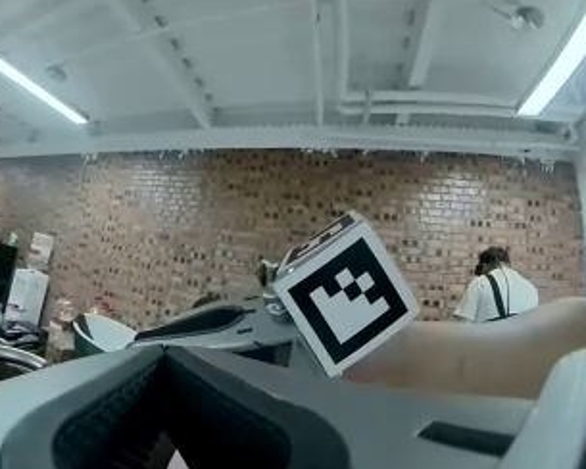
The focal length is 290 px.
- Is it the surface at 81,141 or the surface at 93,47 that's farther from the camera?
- The surface at 81,141.
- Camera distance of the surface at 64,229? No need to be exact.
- ~2.6 m.
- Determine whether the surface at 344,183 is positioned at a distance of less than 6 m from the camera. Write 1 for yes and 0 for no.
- 1
